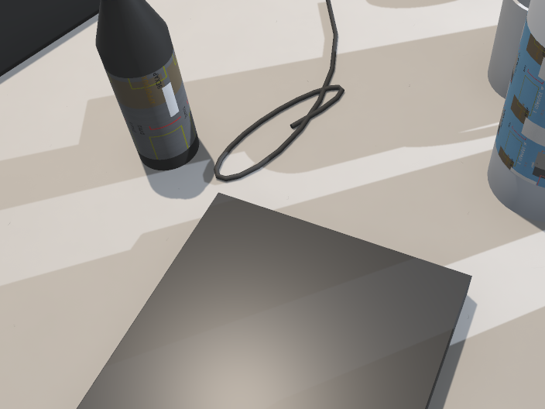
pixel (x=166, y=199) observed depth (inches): 21.8
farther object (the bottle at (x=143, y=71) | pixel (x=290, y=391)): bottle at (x=143, y=71)
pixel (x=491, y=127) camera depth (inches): 22.3
